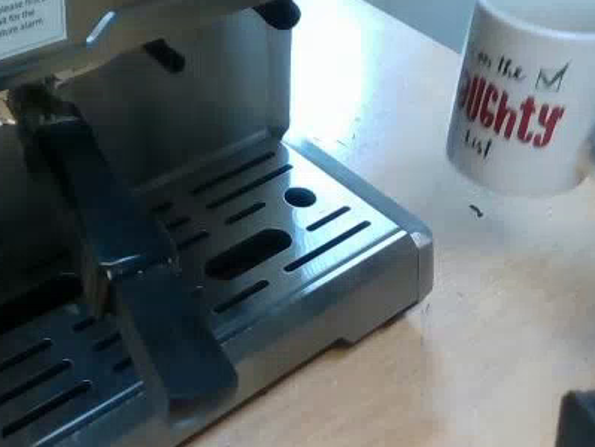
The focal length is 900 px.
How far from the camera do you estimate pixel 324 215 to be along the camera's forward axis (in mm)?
507

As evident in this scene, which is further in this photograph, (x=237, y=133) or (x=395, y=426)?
(x=237, y=133)

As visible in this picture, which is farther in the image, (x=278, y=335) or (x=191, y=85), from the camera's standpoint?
(x=191, y=85)

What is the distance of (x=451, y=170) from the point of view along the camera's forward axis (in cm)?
65.6

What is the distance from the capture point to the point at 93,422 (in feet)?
1.25

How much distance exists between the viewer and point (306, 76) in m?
0.73

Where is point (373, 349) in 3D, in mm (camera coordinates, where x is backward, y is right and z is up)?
(-511, 43, -71)

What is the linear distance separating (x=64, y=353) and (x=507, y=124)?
245 mm

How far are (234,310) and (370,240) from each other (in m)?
0.10

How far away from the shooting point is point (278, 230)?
19.34 inches

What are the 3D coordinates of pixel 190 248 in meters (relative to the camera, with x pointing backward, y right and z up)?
(-0.472, -0.056, -0.013)

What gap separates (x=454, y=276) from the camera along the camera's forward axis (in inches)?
22.40

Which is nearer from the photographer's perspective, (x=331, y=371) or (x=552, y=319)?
(x=331, y=371)

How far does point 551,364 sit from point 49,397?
0.943ft

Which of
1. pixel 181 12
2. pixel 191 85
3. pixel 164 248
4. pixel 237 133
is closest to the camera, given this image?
pixel 164 248

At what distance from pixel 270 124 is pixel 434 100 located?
214 millimetres

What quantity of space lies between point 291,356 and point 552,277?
0.683 feet

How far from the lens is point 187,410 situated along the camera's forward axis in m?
0.23

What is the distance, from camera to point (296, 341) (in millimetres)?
455

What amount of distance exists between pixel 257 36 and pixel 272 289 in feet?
0.47

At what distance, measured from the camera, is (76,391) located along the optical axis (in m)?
0.39

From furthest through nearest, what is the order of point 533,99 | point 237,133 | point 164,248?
point 237,133
point 533,99
point 164,248

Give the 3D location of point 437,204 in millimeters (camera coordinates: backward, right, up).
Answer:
(-624, 95, 13)
